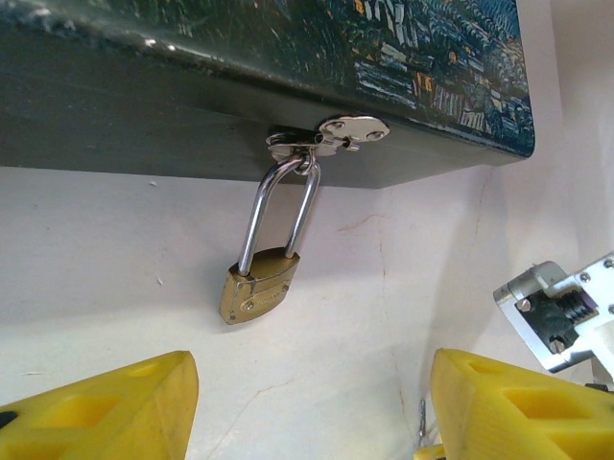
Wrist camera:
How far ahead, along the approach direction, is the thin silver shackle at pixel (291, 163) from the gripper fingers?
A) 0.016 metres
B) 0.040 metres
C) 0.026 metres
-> B
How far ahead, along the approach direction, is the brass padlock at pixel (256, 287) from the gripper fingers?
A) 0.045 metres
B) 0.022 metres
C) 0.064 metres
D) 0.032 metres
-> A
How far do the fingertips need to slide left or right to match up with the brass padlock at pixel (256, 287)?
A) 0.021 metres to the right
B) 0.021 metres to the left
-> B
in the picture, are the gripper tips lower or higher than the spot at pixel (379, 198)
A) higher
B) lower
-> B
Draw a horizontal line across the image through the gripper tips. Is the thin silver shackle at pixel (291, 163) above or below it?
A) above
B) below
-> A
